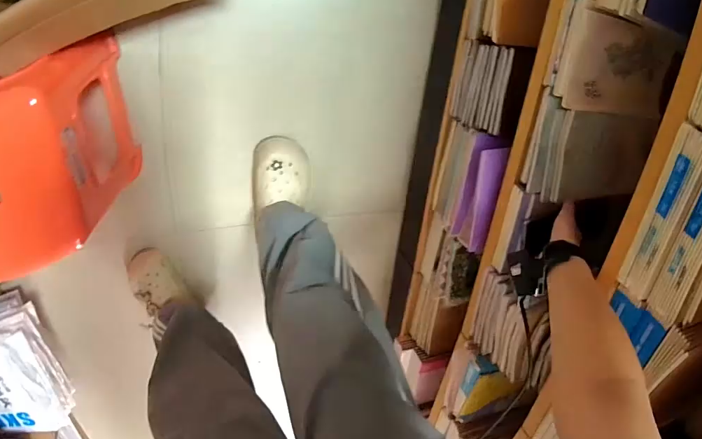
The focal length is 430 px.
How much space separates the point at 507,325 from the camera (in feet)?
2.028

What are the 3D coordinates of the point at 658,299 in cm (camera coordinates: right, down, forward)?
(31.3, 7.1, 35.2)

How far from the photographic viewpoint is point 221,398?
610 millimetres

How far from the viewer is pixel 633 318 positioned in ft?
1.283

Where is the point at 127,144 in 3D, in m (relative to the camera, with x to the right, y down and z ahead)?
(-0.366, -0.135, 0.629)

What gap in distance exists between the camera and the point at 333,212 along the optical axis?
35.09 inches

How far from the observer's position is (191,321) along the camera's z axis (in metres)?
0.741

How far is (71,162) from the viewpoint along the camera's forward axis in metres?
0.446

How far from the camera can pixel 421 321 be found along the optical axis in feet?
2.968

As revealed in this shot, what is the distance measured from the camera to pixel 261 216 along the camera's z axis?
0.772m

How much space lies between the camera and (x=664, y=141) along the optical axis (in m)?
0.334

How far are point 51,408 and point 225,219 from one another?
548 mm

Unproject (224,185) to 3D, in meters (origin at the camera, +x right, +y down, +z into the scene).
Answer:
(-0.241, -0.069, 0.792)

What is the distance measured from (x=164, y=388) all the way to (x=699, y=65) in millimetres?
824
